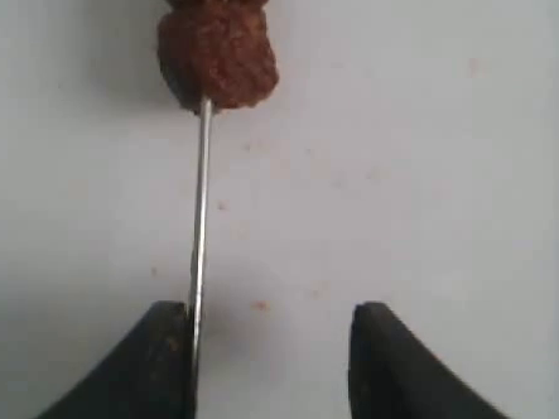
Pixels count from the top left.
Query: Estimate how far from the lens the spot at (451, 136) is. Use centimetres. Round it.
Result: 14 centimetres.
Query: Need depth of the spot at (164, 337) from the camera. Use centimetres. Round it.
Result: Roughly 10 centimetres from the viewpoint.
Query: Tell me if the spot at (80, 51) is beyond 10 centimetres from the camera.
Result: yes
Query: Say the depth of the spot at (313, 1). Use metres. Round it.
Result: Around 0.15 metres.
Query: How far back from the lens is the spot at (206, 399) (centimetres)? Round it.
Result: It's roughly 15 centimetres from the lens.
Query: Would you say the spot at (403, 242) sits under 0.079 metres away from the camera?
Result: no
